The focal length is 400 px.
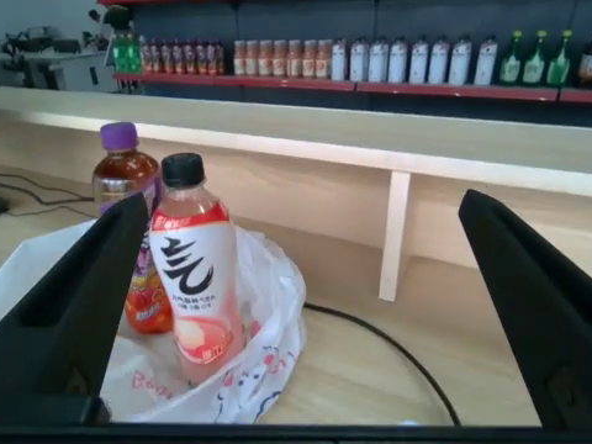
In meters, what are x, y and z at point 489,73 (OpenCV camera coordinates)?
(0.778, -0.602, 1.695)

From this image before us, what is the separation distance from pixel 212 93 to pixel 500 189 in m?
2.077

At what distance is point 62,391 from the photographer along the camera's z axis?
0.071m

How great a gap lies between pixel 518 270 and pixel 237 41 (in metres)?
2.117

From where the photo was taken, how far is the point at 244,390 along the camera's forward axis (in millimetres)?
329

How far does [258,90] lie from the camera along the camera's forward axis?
218.4 cm

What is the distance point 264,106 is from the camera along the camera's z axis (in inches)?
22.56

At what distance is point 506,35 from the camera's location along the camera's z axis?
1.717 m

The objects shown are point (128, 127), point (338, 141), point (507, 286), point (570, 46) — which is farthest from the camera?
point (570, 46)

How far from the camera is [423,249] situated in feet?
1.752

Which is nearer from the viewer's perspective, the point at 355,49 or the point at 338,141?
the point at 338,141

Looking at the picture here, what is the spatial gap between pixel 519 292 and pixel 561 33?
1.959 metres

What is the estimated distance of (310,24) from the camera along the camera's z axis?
2001 millimetres

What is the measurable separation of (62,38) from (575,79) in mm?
3769

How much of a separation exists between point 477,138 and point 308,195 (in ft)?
0.758

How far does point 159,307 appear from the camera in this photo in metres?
0.416

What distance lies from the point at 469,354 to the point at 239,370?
0.220 metres

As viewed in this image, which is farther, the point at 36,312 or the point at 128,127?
the point at 128,127

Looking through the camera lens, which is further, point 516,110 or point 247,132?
point 516,110

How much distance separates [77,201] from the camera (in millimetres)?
719

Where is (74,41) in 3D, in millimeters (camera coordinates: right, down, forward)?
(-1895, -1549, 3426)

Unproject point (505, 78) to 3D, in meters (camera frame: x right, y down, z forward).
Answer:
(0.829, -0.572, 1.670)

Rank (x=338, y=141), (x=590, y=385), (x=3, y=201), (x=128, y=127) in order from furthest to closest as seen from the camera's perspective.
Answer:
(x=3, y=201) → (x=338, y=141) → (x=128, y=127) → (x=590, y=385)
